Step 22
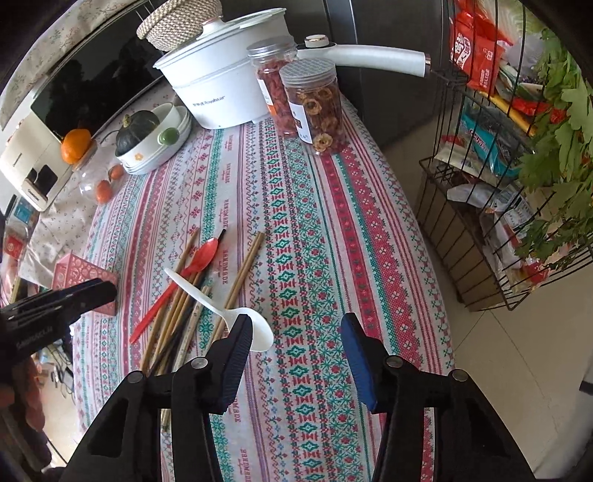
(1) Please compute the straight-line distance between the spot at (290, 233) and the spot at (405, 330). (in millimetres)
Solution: ~146 mm
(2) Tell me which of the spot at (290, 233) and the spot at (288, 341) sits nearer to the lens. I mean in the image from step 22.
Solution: the spot at (288, 341)
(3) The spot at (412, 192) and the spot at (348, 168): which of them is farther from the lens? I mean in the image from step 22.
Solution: the spot at (412, 192)
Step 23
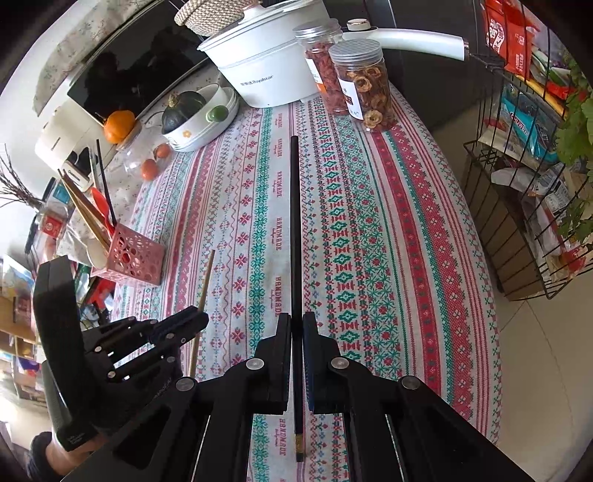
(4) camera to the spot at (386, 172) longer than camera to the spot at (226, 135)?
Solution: no
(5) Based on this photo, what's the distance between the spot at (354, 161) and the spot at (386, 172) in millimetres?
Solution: ~43 mm
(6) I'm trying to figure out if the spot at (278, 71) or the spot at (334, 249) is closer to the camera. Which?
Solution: the spot at (334, 249)
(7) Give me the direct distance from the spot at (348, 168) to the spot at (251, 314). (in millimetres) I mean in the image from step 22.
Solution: ~196 mm
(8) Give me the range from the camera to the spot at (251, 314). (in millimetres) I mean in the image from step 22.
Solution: ~200 mm
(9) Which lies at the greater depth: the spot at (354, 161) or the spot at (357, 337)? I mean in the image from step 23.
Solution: the spot at (354, 161)
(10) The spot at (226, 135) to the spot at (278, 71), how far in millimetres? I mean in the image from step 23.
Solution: ~165 mm
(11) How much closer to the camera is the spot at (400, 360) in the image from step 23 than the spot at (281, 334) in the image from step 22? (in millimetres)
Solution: 37 mm
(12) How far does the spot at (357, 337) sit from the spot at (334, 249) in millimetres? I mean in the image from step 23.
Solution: ~86 mm
